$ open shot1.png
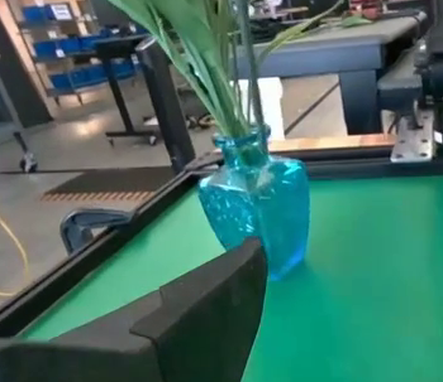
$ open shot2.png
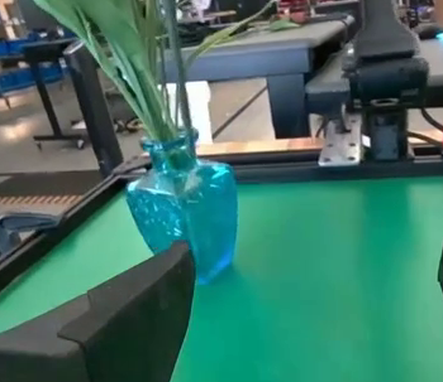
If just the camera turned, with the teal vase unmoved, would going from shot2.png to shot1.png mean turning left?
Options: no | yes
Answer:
yes
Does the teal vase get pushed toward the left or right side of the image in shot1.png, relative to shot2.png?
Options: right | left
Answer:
right
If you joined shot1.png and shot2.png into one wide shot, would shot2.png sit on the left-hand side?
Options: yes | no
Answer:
no
